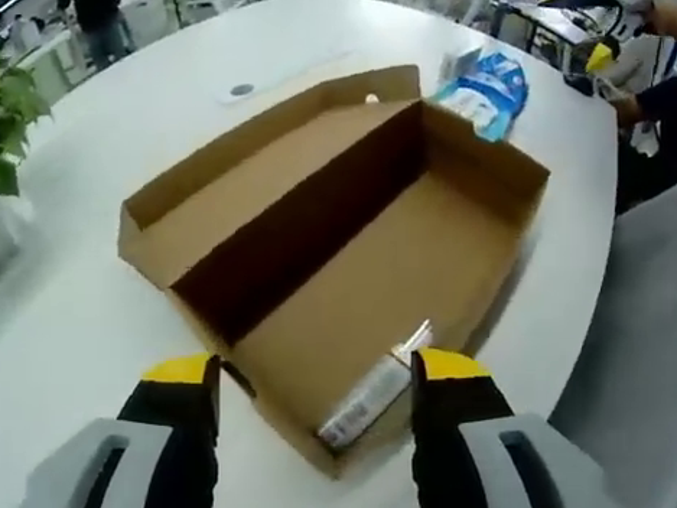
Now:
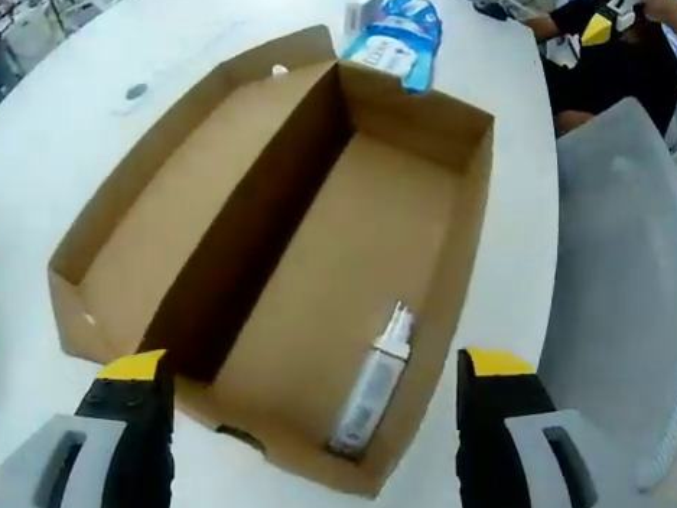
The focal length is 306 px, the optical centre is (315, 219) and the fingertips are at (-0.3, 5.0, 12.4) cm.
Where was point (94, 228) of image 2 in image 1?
[173, 188]
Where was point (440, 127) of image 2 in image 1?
[503, 176]
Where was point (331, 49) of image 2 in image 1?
[418, 88]
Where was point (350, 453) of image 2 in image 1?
[334, 446]
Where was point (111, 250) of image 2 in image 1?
[180, 212]
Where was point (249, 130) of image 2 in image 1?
[333, 139]
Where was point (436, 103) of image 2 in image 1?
[501, 151]
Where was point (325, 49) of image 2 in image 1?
[413, 87]
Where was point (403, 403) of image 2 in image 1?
[400, 412]
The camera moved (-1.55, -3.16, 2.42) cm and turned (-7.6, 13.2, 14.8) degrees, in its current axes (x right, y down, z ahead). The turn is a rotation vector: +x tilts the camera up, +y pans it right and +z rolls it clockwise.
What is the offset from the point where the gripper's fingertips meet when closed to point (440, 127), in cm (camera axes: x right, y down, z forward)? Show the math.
In image 1: (503, 176)
Lens distortion: too large to triangulate
Depth ≈ 26.3 cm
Right of the camera ≈ 11.9 cm
Down from the camera ≈ -8.7 cm
From the fingertips = (right, down, depth) − fingertips = (11.9, -8.7, 26.3) − (-0.3, 5.0, 12.4) = (12.2, -13.7, 13.9) cm
Between the fingers? no
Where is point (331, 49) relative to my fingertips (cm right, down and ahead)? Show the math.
In image 1: (418, 88)
Lens distortion: too large to triangulate
Depth ≈ 25.3 cm
Right of the camera ≈ 1.4 cm
Down from the camera ≈ -15.8 cm
From the fingertips = (right, down, depth) − fingertips = (1.4, -15.8, 25.3) − (-0.3, 5.0, 12.4) = (1.7, -20.8, 12.9) cm
Between the fingers? no
